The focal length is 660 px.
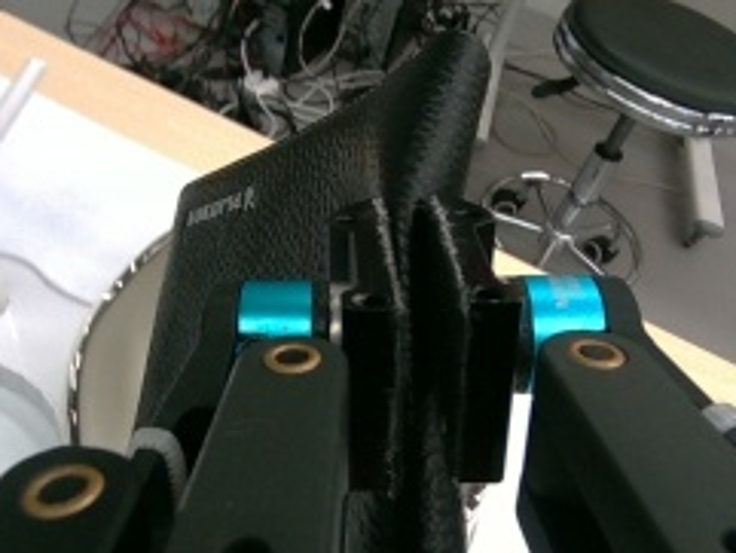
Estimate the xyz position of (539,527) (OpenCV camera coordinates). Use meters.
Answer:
(0.021, 0.030, 0.080)

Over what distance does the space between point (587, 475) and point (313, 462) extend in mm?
27

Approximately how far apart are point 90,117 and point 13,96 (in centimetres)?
17.2

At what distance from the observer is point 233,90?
146.6 centimetres

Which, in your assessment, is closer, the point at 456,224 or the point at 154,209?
the point at 456,224

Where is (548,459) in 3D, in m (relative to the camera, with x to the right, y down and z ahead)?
(0.021, 0.021, 0.077)

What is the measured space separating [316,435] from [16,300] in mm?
257

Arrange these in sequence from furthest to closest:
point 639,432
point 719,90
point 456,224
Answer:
point 719,90
point 456,224
point 639,432

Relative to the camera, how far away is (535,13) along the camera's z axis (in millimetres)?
2064

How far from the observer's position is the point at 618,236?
1.350 metres

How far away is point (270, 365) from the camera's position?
2.95 inches

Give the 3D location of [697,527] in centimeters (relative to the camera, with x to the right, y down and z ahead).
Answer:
(2.6, 2.0, 5.2)

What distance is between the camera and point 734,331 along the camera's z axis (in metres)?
1.330

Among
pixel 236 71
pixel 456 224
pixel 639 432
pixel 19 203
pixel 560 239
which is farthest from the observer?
pixel 236 71

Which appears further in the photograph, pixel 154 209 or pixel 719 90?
pixel 719 90

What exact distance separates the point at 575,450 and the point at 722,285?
153.1 centimetres

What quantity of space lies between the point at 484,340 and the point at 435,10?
192.5 centimetres

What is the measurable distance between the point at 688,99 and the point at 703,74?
6.2cm

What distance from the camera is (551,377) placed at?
74 millimetres

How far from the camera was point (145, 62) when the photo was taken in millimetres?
1500

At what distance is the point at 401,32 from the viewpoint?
1.664 metres

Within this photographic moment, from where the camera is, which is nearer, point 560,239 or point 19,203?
point 19,203

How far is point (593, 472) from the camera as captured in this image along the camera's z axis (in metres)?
0.064
